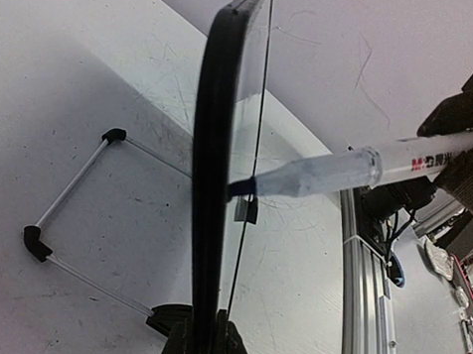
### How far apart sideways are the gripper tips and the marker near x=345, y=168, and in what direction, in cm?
2.9 right

